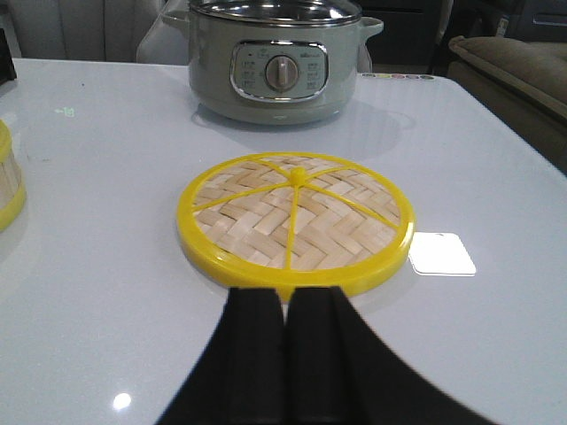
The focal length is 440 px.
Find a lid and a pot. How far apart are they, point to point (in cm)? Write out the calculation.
Lid: at (284, 221), depth ≈ 36.0 cm
Pot: at (272, 61), depth ≈ 52.1 cm
Offset in the image plane ≈ 18.4 cm
Depth offset = 52.1 - 36.0 = 16.1 cm
Distance = √(offset in the image plane² + depth offset²) = √(18.4² + 16.1²) = 24.4 cm
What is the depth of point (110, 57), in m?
1.41
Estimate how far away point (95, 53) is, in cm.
142.2
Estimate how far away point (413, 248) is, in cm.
39.3
